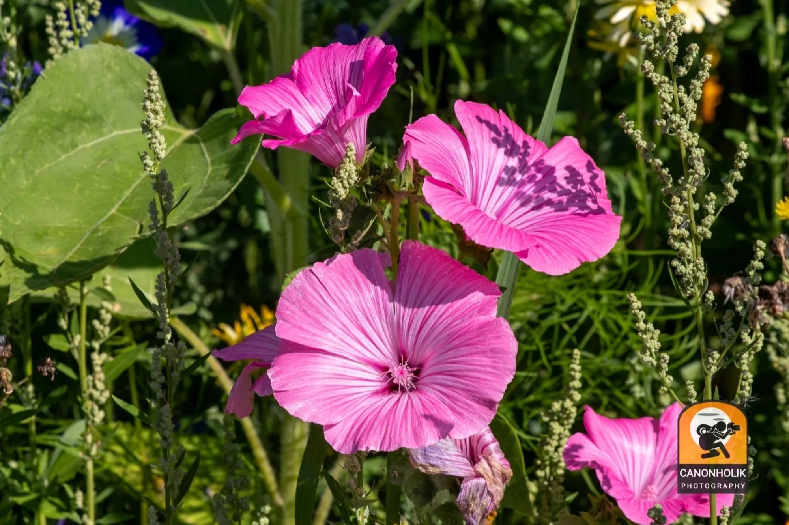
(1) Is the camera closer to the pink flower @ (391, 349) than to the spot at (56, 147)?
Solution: Yes.
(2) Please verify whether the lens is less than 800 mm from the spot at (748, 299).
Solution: Yes.
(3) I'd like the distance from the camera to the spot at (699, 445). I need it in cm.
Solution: From where the picture was taken, the spot at (699, 445) is about 43 cm away.
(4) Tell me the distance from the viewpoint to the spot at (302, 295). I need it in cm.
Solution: In camera coordinates, the spot at (302, 295) has a depth of 43 cm.
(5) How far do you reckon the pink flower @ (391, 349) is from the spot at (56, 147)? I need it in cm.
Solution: Taking depth into account, the pink flower @ (391, 349) and the spot at (56, 147) are 22 cm apart.
